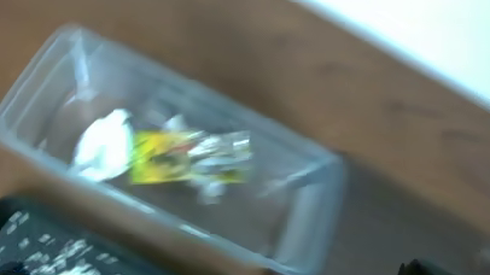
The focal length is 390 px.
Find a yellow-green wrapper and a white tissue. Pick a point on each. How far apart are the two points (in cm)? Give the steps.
Yellow-green wrapper: pixel (162, 157), depth ≈ 41.9 cm
White tissue: pixel (101, 145), depth ≈ 40.9 cm
Difference across the image ≈ 6.3 cm
Depth difference = 41.9 - 40.9 = 1.0 cm
Total distance = √(difference across the image² + depth difference²) = √(6.3² + 1.0²) = 6.4 cm
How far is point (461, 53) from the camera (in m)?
0.574
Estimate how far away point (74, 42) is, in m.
0.388
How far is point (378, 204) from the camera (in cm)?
50.9
